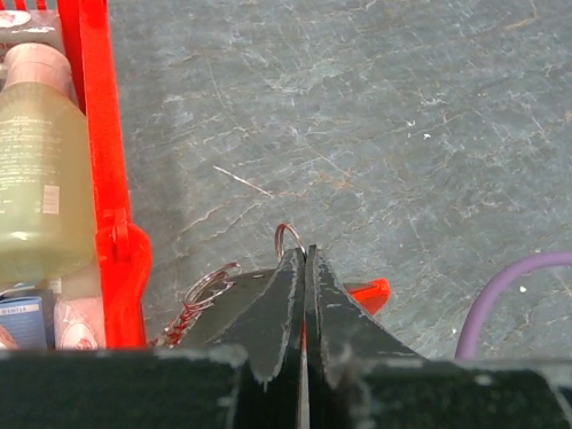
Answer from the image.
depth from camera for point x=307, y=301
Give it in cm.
10.6 centimetres

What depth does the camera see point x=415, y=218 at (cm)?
52.1 centimetres

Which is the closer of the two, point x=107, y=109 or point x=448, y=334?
Point x=107, y=109

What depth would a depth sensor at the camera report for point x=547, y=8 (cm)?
76.0 centimetres

